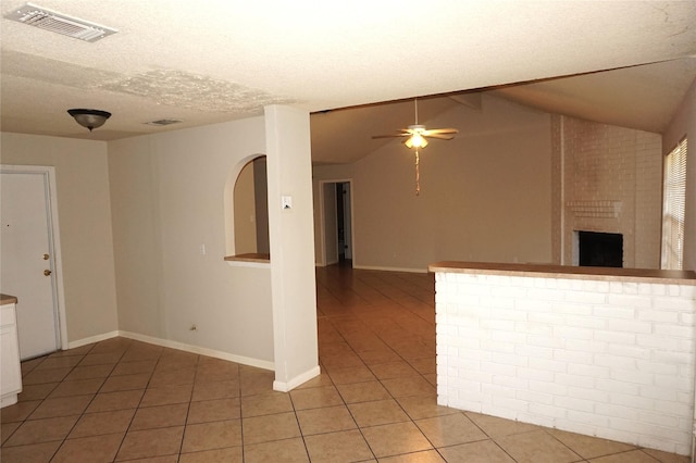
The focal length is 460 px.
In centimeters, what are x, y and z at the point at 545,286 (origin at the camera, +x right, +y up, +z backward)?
(128, -36, -300)

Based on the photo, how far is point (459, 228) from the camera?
8961 mm

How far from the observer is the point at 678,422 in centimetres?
270

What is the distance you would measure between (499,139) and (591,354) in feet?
20.3

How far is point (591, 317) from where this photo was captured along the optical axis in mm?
2881

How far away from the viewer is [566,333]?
296 centimetres

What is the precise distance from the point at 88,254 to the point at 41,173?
3.34ft

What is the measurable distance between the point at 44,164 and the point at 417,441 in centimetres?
467

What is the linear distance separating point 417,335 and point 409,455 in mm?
2478

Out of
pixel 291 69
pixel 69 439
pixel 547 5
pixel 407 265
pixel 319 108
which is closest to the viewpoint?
pixel 547 5

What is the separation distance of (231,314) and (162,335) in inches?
46.2

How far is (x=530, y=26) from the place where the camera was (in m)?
2.06

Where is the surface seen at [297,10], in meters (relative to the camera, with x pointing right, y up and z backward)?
(-0.20, 0.87, -1.82)

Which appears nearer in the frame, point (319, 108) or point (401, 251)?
point (319, 108)

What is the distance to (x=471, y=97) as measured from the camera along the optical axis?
333 inches

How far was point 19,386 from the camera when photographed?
3701 mm

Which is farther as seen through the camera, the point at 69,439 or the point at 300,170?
the point at 300,170

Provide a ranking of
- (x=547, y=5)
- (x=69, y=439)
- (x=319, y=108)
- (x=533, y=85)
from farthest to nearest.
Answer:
1. (x=533, y=85)
2. (x=319, y=108)
3. (x=69, y=439)
4. (x=547, y=5)

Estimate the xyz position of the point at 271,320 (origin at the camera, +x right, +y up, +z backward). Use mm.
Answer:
(-690, -798, -4168)

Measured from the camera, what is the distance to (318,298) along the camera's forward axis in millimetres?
7406

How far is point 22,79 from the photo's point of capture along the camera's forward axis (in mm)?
2768

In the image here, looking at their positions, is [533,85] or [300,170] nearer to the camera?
[300,170]

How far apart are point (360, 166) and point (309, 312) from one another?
6.43 meters
